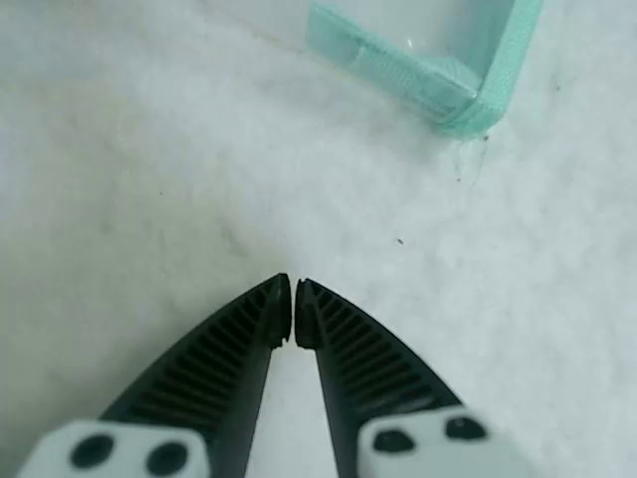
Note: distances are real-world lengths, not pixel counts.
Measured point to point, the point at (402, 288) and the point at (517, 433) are 0.076 m apart.
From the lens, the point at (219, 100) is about 0.169 m away.
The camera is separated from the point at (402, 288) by 0.177 m.
